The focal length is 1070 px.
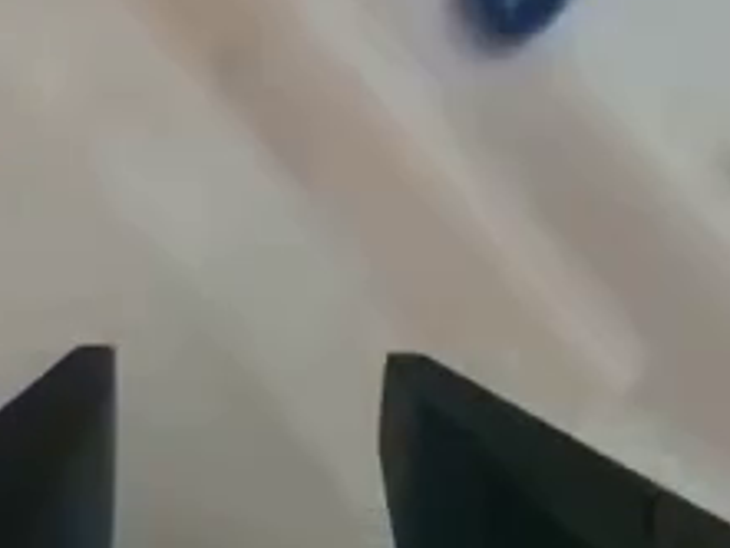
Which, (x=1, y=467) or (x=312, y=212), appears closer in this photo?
(x=1, y=467)

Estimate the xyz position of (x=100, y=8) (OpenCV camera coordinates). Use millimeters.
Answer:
(-78, -79, 309)

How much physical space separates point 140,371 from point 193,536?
0.168 ft

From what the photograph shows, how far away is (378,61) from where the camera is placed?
12.39 inches

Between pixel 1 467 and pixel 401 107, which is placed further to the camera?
pixel 401 107

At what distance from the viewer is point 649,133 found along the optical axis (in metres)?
0.320

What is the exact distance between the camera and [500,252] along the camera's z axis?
12.60 inches

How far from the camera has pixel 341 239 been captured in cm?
31.7

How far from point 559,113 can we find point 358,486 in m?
0.121

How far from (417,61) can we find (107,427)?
239 millimetres

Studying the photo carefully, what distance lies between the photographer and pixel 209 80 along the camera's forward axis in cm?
31.2

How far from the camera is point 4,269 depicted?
31.2 centimetres

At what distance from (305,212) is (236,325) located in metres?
0.039

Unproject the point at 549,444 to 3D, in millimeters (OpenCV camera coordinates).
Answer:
(14, 13, 88)

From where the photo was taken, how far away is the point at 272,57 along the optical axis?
12.31 inches

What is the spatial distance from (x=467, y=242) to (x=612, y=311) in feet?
0.145

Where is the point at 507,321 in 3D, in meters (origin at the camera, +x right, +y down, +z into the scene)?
(0.038, 0.013, 0.321)

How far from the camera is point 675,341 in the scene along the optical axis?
0.324m

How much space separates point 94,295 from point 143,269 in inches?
0.67

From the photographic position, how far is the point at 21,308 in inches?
12.32
